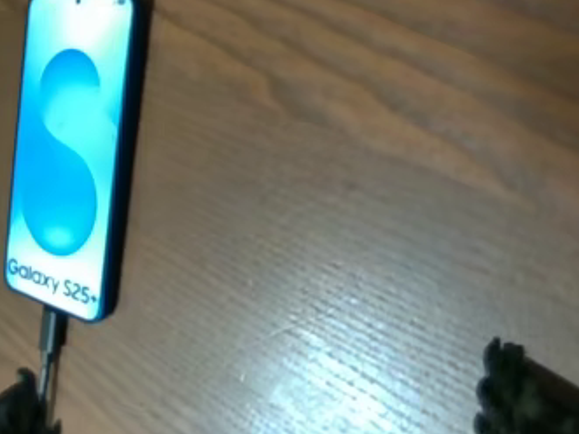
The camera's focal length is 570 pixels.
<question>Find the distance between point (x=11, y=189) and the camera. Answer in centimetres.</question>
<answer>roughly 29.9 centimetres</answer>
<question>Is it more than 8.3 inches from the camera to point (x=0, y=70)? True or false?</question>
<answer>true</answer>
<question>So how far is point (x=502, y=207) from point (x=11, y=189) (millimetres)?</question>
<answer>roughly 247 millimetres</answer>
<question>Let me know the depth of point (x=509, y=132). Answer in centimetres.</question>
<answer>roughly 19.3 centimetres</answer>
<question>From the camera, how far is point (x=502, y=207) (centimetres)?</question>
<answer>roughly 19.5 centimetres</answer>
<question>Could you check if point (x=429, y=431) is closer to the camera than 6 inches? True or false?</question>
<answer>false</answer>
